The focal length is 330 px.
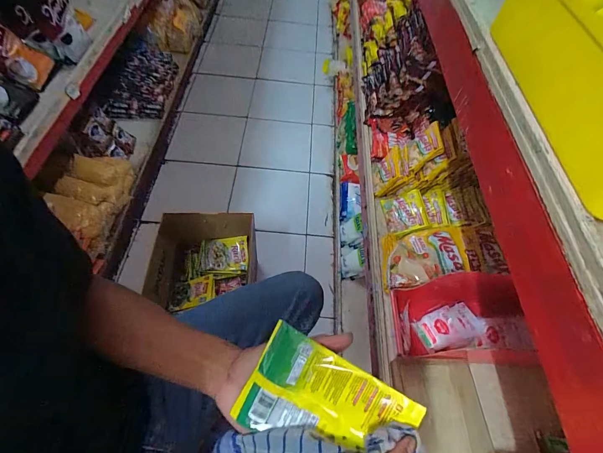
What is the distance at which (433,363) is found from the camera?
523 mm

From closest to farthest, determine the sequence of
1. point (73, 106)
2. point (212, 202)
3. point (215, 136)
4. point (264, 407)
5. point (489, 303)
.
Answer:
point (264, 407) < point (489, 303) < point (73, 106) < point (212, 202) < point (215, 136)

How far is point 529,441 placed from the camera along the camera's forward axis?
48.4 centimetres

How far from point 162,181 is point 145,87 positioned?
0.421m

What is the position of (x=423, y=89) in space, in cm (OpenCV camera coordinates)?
(26.6, -29.7, 71.9)

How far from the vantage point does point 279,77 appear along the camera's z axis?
1.713m

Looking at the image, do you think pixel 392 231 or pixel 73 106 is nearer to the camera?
pixel 392 231

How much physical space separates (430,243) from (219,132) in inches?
50.91

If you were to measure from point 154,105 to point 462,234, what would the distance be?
1.284 m

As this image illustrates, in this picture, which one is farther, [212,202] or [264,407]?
[212,202]

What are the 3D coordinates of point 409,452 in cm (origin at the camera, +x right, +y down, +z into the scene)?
(8.4, 17.5, 25.7)

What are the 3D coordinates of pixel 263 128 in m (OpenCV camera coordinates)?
(-0.182, -0.469, 1.586)

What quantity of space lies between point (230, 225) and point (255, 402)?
0.655 meters

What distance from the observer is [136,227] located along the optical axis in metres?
1.158

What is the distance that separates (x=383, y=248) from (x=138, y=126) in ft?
3.938

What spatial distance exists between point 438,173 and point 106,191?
3.218ft

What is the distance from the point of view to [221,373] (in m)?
0.332

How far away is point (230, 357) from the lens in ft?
1.094

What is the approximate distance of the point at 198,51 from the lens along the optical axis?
1674 millimetres

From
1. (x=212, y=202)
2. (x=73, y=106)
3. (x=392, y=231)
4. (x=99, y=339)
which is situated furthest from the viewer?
(x=212, y=202)

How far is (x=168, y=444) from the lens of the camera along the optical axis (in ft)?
1.395

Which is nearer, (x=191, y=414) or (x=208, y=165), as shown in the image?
(x=191, y=414)

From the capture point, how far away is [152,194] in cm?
125.2
